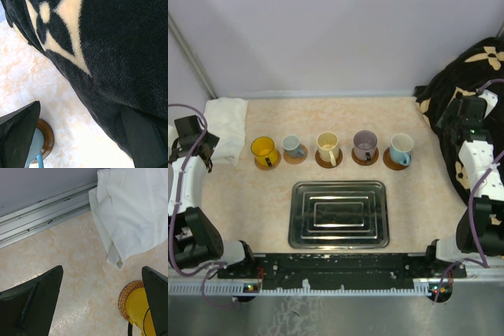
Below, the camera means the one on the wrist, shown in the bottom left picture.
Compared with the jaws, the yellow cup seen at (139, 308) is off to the right.
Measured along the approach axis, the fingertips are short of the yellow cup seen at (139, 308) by 1 centimeter.
